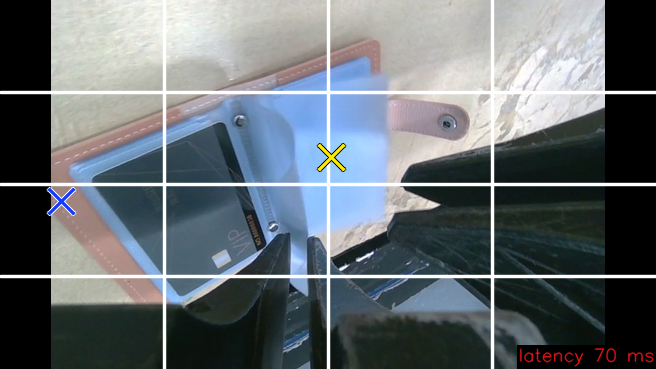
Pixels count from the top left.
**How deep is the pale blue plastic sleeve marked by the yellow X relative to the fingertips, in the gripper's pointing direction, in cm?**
Approximately 5.5 cm

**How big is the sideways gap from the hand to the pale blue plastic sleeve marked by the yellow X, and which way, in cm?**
Right by 1.7 cm

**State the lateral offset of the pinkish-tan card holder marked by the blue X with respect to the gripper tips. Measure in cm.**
Left by 9.2 cm

